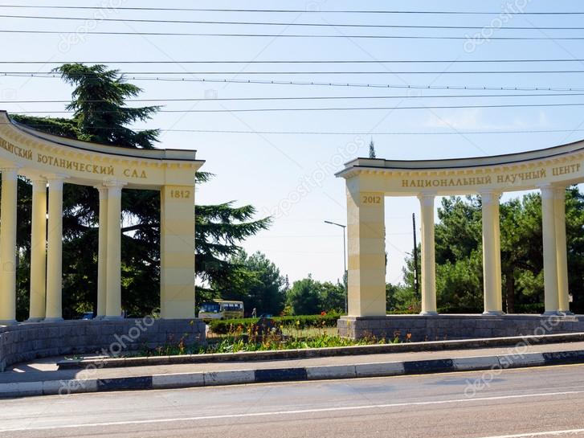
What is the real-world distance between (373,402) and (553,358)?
672cm

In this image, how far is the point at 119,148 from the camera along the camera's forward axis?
2658 centimetres

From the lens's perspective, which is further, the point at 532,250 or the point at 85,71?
the point at 532,250

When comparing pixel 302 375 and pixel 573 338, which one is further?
pixel 573 338

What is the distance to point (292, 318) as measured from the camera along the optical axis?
40106 millimetres

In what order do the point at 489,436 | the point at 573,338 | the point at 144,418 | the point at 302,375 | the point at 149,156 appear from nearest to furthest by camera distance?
the point at 489,436 → the point at 144,418 → the point at 302,375 → the point at 573,338 → the point at 149,156

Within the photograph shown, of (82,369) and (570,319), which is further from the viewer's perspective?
(570,319)

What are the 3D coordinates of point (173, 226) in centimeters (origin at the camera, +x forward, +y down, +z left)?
(2785, 29, 466)

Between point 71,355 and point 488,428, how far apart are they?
1750 cm

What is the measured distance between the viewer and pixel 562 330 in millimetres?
27280

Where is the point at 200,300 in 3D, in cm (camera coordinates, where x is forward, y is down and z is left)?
(3640, 423, 472)

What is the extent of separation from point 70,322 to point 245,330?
16.0m

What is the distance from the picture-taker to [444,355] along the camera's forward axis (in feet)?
58.1

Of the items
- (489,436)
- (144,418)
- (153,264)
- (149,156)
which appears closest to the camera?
(489,436)

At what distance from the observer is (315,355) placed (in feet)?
59.1

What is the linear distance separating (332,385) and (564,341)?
9.10m

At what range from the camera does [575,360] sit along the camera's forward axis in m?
16.6

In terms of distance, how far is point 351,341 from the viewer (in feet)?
81.6

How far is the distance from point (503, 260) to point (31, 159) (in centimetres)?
3126

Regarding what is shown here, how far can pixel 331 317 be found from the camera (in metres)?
45.1

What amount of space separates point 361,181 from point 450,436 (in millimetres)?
22408

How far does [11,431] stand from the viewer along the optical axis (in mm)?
9757

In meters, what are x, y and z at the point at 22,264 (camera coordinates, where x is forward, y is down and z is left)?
(36.52, 2.34, 14.03)
